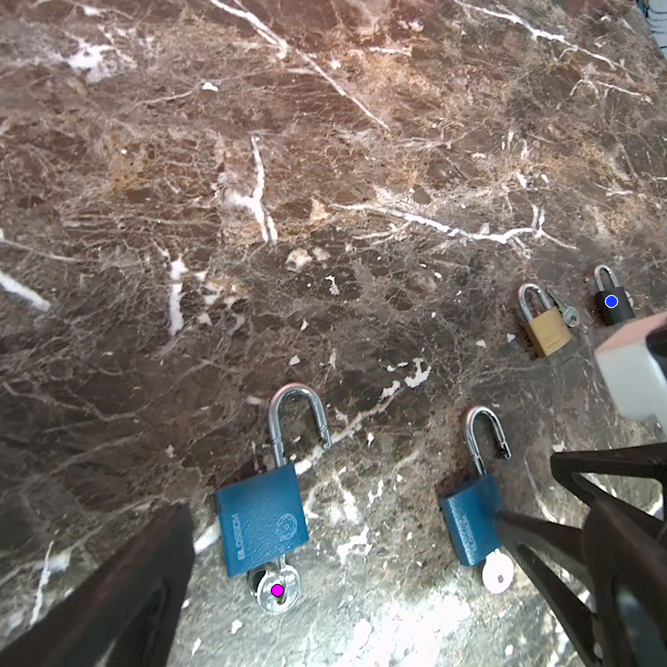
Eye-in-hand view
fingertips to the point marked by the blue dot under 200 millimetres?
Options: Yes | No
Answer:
No
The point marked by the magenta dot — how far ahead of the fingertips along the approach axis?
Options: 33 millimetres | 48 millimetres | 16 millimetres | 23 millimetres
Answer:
48 millimetres
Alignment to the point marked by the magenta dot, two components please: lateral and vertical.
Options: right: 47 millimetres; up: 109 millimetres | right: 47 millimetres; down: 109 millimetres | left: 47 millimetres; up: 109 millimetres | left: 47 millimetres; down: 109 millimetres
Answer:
left: 47 millimetres; down: 109 millimetres
